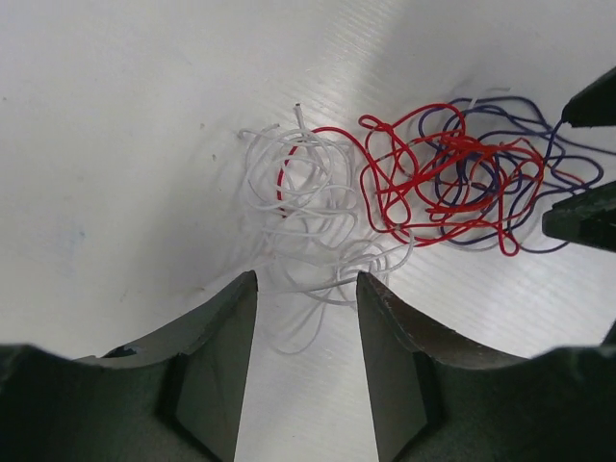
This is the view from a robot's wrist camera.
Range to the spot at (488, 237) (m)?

Roughly 0.219 metres.

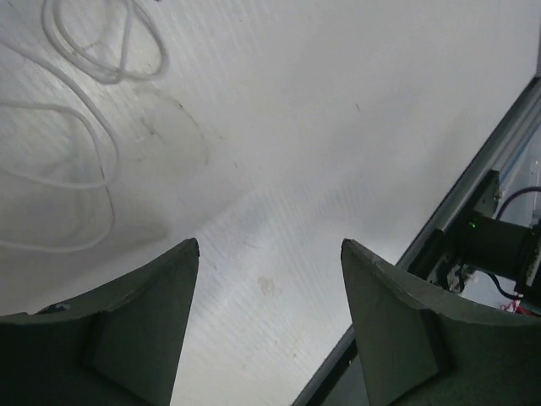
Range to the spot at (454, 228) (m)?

Roughly 0.375 metres.

